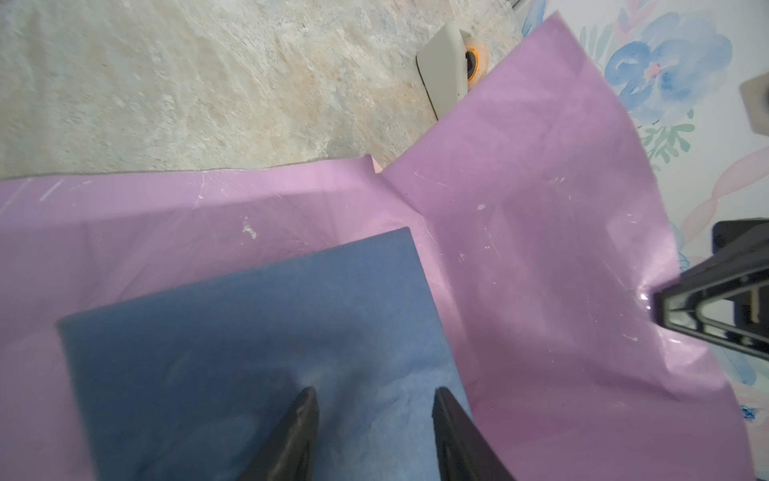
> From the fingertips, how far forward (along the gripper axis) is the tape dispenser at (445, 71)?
about 277 millimetres
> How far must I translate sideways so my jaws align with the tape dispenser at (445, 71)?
73 millimetres to the right
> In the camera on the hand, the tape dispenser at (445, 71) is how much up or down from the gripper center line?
113 millimetres up
